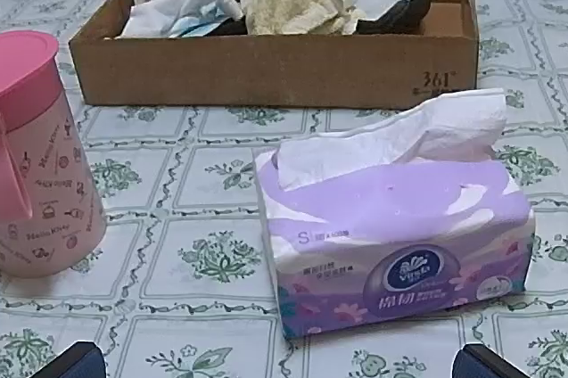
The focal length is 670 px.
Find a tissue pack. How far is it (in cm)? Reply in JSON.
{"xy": [394, 233], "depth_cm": 31.6}
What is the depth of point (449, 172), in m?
0.336
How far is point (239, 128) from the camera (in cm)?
52.3
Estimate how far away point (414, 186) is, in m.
0.329
